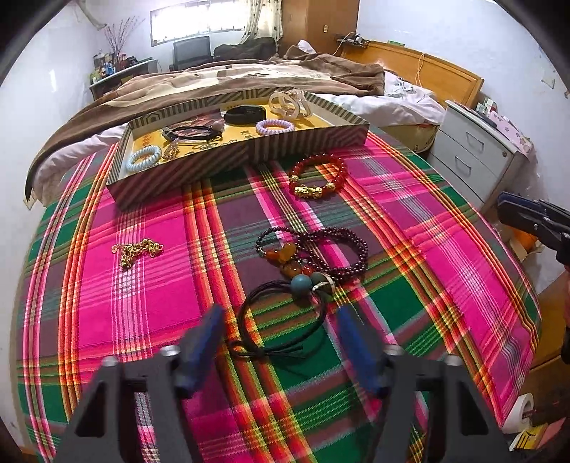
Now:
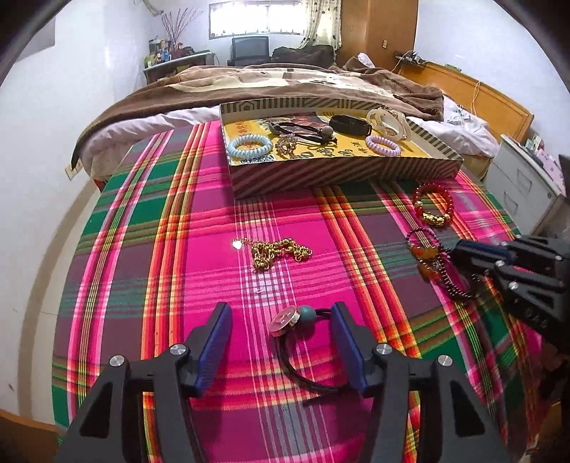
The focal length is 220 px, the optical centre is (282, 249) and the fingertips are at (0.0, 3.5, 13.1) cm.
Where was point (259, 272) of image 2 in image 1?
[124, 271]
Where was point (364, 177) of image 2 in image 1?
[236, 163]
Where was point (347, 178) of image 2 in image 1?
[217, 169]
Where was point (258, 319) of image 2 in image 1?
[119, 309]
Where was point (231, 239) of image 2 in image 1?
[111, 246]
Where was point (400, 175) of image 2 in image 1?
[281, 153]
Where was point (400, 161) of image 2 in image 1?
[272, 138]
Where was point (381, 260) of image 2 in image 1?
[229, 244]
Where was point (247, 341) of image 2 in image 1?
[112, 326]
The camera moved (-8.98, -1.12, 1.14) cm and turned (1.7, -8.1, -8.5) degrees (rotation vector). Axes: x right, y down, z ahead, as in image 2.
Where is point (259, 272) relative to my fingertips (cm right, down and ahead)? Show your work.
Same point in image 1: (124, 271)
Lens distortion: too large to triangulate
Depth: about 14.4 cm
Right of the camera = (x - centre x) * depth / focal length = (259 - 282) * 14.4 / 220 = -1.5 cm
Down from the camera = (y - centre y) * depth / focal length = (272 - 249) * 14.4 / 220 = 1.5 cm
Offset = (right, down, depth) - fingertips = (-1.5, 1.5, 14.4) - (0.0, 3.5, 13.1) = (-1.5, -2.0, 1.3) cm
Is that point where the fingertips would close? no
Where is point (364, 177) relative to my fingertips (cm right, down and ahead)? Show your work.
Same point in image 1: (236, 163)
Lens distortion: too large to triangulate
Depth: about 20.5 cm
Right of the camera: about 8.4 cm
Down from the camera: about -7.3 cm
Offset = (right, down, depth) - fingertips = (8.4, -7.3, 20.5) - (0.0, 3.5, 13.1) = (8.4, -10.8, 7.4) cm
Is that point where the fingertips would close? no
